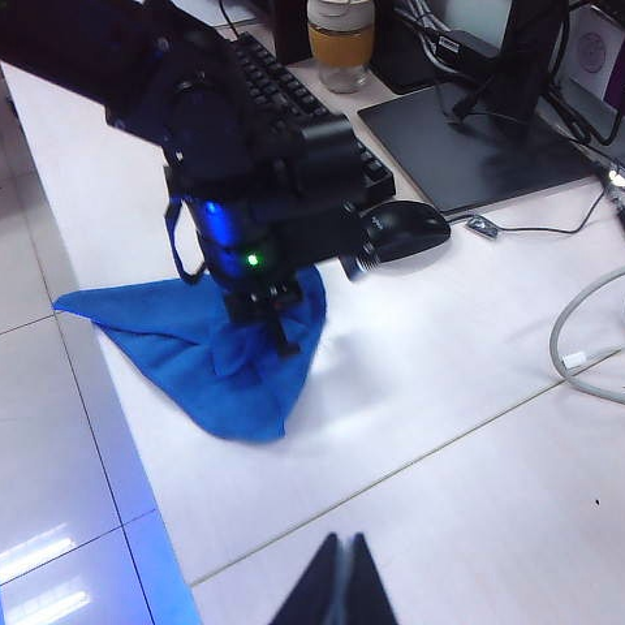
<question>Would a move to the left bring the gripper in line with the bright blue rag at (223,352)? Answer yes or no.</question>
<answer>yes</answer>
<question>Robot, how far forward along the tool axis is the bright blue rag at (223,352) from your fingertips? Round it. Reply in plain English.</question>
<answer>Looking down the gripper's axis, the fingertips are behind the bright blue rag at (223,352) by 34 cm.</answer>
